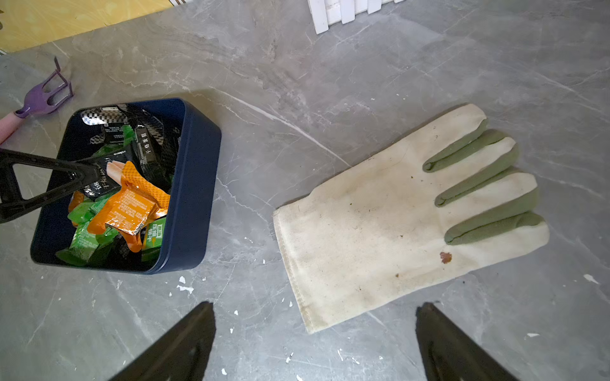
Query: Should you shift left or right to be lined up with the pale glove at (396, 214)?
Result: Right
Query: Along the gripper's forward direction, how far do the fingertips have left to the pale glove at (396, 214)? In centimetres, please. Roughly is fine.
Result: 13 centimetres
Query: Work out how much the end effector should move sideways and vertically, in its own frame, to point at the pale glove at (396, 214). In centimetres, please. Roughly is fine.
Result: Right: 9 centimetres, then down: 3 centimetres
